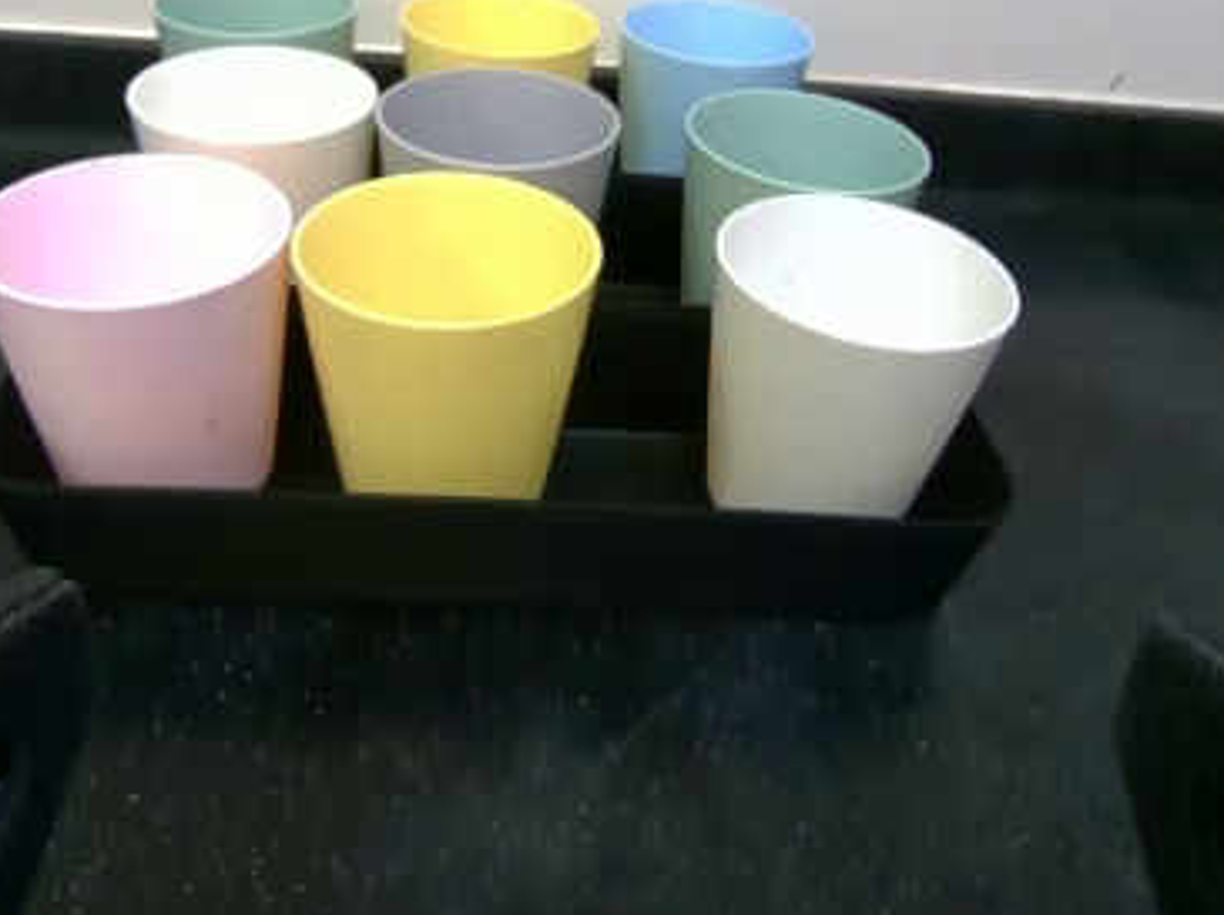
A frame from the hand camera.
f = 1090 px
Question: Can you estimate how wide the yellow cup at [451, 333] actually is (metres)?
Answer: approx. 0.064 m

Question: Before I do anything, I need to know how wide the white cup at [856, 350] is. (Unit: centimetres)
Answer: approx. 6.5 cm

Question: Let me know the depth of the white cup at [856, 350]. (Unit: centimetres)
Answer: approx. 24.2 cm

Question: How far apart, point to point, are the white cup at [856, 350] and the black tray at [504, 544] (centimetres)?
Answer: approx. 9.6 cm

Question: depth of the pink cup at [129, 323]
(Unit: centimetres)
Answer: approx. 23.5 cm

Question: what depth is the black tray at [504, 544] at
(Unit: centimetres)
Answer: approx. 26.6 cm

